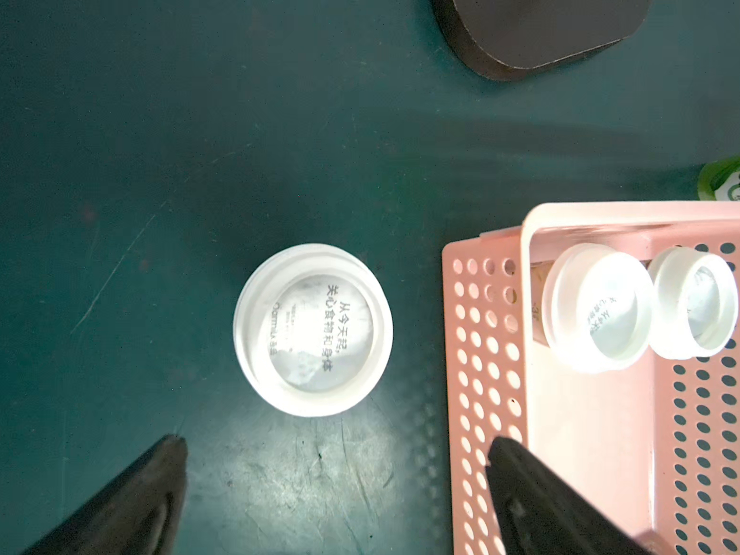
**Is a leftward sweep from the image centre the one that risks meeting the pink basket at (665, 438)?**
No.

**Sliding the pink basket at (665, 438) straight sideways out of the frame, which way is the shorter trip, left or right?**
Right.

